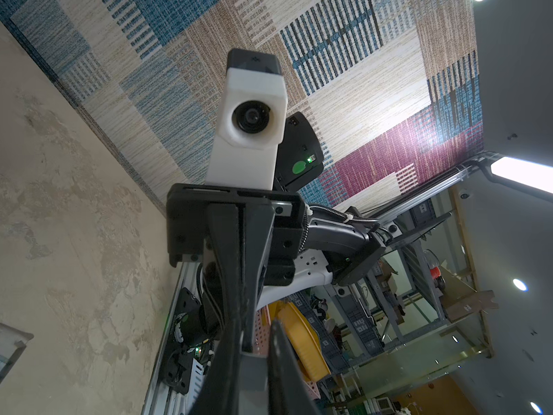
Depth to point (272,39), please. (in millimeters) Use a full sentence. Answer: The distance from the camera to point (272,39) is 550 mm.
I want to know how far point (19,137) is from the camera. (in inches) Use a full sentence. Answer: From the lens, point (19,137) is about 13 in away.
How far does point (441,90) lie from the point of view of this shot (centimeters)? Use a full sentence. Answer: From the viewpoint of this photo, point (441,90) is 67 cm away.
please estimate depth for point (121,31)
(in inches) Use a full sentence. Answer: In camera coordinates, point (121,31) has a depth of 19 in.
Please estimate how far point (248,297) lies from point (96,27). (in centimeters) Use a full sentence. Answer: The segment joining point (248,297) and point (96,27) has a length of 69 cm.
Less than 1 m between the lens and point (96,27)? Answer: yes
